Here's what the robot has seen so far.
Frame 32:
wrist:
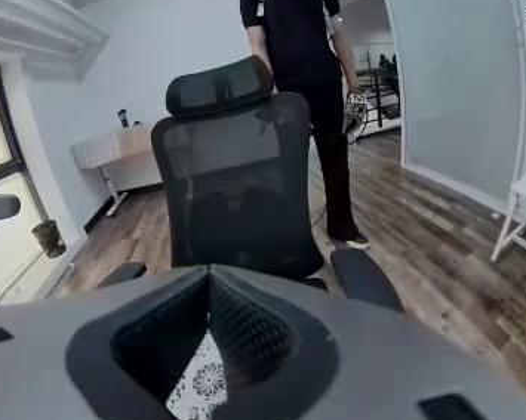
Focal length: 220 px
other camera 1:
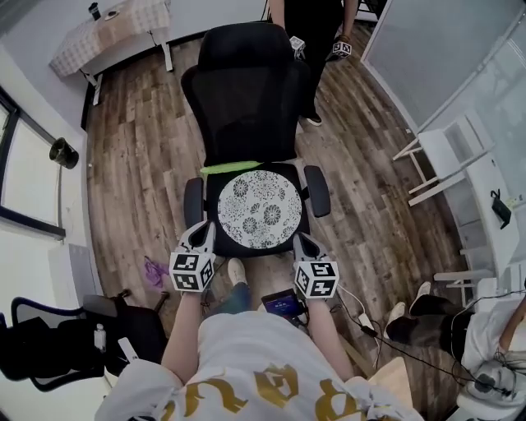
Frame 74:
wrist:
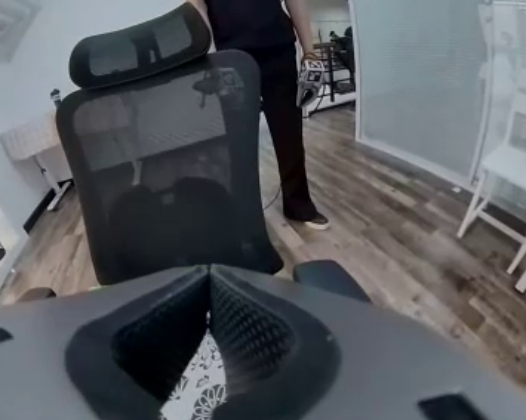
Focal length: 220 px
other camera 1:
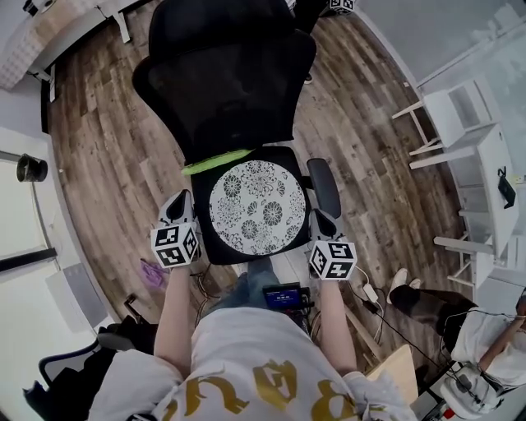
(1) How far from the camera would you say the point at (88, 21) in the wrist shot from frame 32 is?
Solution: 1.15 metres.
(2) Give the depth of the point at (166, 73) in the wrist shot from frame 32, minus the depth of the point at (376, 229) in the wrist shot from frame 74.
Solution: 0.66 metres.
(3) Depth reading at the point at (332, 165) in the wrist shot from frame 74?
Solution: 1.82 metres.
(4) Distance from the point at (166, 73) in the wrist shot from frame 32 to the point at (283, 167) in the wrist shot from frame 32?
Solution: 2.10 metres.
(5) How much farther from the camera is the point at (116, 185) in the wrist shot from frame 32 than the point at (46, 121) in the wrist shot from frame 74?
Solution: 1.23 metres.
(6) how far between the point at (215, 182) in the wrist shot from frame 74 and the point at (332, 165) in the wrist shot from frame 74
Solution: 1.54 metres.
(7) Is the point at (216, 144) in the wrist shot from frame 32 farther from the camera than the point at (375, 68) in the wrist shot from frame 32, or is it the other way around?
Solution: The point at (375, 68) in the wrist shot from frame 32.
